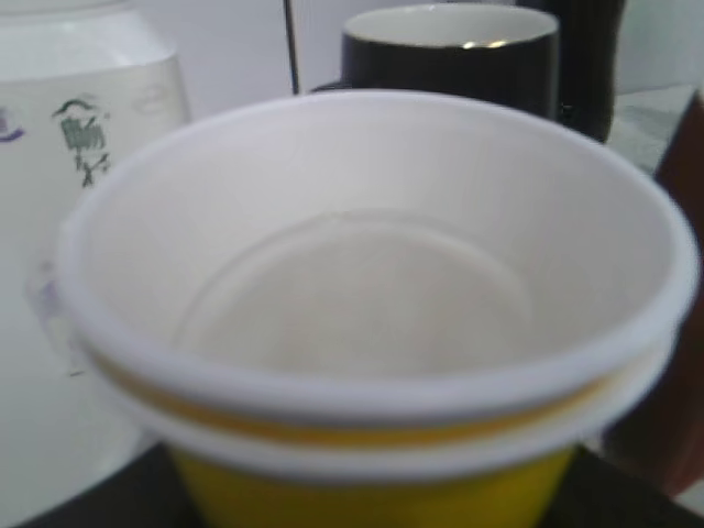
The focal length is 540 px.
For this image, determine the depth of pixel (x=83, y=166). Answer in metres. No need to be exact. Digits only.
Answer: 0.14
What's the range from the camera to pixel (x=381, y=70) (metres)? No need to be exact. Digits only.
Answer: 0.18
What's the z-distance of pixel (x=460, y=86) from the camera (metres)? No need to be exact. Digits only.
Answer: 0.18
Is the camera more than 0.4 m away from pixel (x=416, y=21)? True or false?
Answer: False.
From the camera, how far is pixel (x=663, y=162) (metres)? No need to be exact. Digits only.
Answer: 0.14
